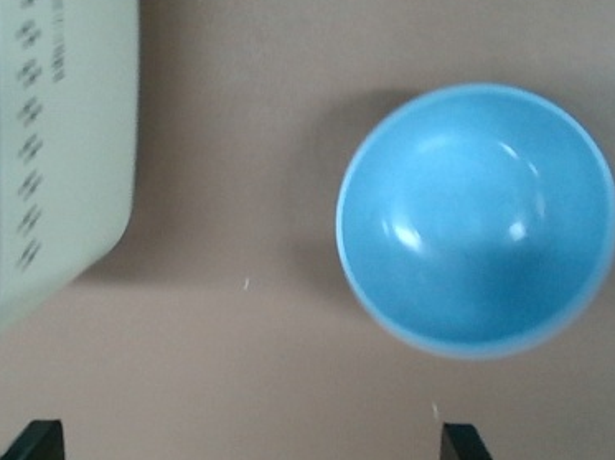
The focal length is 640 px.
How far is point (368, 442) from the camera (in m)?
0.395
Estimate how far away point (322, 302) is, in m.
0.379
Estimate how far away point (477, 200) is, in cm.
34.8
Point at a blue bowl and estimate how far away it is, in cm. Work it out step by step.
Position in the image: (478, 213)
Opposite edges: (478, 84), (478, 356)
Size in pixels = 356 − 84 = 272 px
Physical size ≈ 13.7 cm
Depth = focal length × physical size ÷ size in pixels = 640 × 13.7 ÷ 272 = 32.2 cm
